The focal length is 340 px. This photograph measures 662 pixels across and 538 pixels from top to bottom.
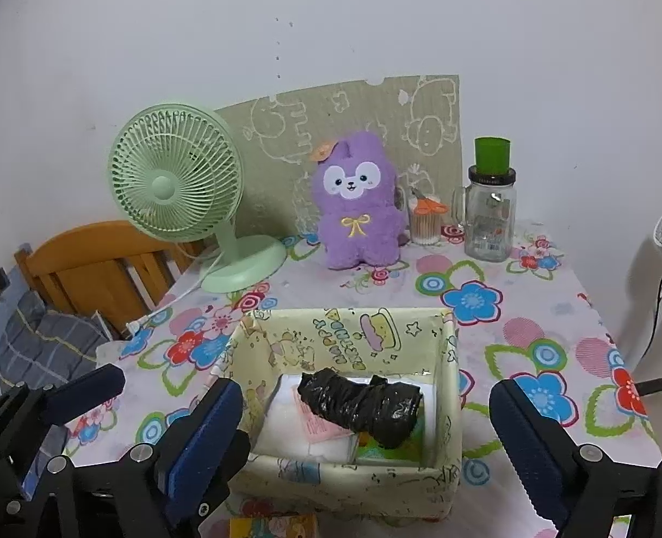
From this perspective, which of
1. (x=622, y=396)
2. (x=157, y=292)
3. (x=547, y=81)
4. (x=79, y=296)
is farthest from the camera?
(x=79, y=296)

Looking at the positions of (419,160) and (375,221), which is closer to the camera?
(375,221)

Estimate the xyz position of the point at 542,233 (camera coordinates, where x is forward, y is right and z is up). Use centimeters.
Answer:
(52.2, 38.2, 7.1)

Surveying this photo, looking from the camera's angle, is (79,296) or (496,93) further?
(79,296)

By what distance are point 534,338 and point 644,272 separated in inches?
22.00

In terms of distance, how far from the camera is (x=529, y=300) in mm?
389

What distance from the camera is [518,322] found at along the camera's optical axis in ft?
1.191

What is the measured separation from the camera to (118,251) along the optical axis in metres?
0.761

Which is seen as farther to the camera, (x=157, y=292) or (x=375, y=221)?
(x=157, y=292)

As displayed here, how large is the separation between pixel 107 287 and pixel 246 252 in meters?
0.577

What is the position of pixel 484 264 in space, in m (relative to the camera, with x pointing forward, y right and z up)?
(0.478, 0.236, 0.010)

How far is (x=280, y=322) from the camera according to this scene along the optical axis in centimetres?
31.5

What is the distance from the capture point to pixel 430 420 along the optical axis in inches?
10.29

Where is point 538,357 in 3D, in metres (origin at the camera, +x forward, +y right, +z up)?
(0.312, 0.230, -0.096)

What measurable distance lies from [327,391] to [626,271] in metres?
0.757

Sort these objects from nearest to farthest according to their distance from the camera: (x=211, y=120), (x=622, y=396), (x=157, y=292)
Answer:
1. (x=622, y=396)
2. (x=211, y=120)
3. (x=157, y=292)

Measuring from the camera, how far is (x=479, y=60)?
17.20 inches

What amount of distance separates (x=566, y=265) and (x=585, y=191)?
0.203 meters

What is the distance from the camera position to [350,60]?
1.588 ft

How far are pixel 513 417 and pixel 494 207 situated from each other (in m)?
0.417

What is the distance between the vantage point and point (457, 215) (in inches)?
23.16

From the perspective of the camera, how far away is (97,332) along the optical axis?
0.865 metres

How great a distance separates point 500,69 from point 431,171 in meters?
0.228
